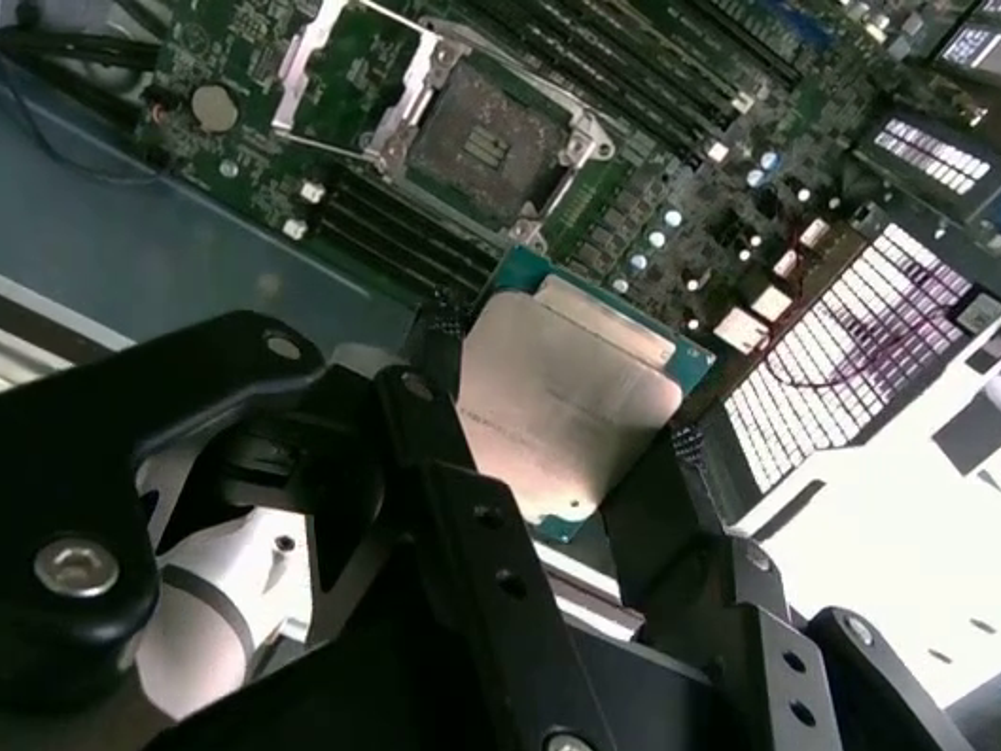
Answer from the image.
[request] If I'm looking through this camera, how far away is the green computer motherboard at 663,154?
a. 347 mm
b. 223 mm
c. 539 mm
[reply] a
